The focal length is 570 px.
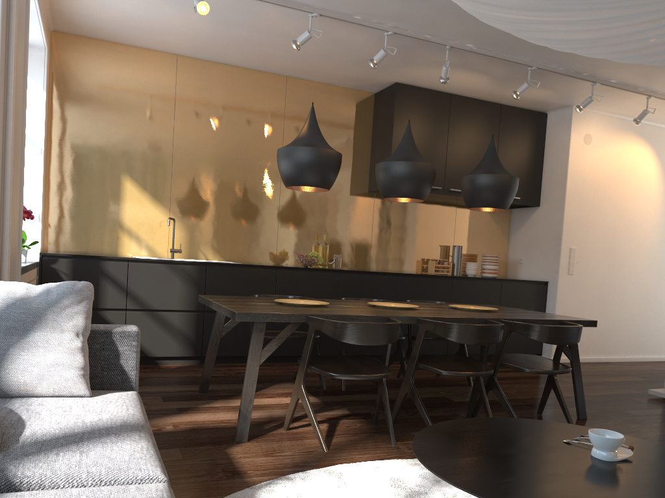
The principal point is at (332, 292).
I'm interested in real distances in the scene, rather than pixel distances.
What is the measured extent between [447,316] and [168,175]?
10.5 feet

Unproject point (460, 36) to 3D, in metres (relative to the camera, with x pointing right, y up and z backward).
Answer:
(1.00, 2.01, -4.51)

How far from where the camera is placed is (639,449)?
1703 mm

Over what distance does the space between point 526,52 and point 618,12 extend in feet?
13.7

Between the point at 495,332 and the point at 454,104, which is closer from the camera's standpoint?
the point at 495,332

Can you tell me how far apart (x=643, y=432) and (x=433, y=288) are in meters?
2.52

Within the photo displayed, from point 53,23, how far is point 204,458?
4.03 metres

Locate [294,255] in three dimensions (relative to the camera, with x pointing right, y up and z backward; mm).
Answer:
(-393, 383, -5940)

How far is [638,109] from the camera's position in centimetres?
616

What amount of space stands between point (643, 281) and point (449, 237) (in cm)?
237

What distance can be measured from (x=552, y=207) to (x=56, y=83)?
16.8 feet

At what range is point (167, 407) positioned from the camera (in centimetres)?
355

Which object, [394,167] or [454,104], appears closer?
[394,167]

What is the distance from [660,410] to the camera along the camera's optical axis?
4.32m

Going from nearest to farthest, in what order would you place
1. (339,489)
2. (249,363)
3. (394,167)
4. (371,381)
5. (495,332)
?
(339,489), (249,363), (495,332), (394,167), (371,381)

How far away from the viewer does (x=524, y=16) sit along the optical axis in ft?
3.73

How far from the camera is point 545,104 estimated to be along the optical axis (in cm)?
616

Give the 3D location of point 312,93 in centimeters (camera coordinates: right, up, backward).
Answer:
(-21, 204, -588)

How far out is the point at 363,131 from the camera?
614 cm

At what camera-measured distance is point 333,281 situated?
5.37 meters

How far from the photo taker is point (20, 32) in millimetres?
2969

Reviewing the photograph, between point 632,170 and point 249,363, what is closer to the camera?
point 249,363

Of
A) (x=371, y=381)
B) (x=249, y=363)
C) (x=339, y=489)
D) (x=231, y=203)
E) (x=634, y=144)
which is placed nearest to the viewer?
(x=339, y=489)
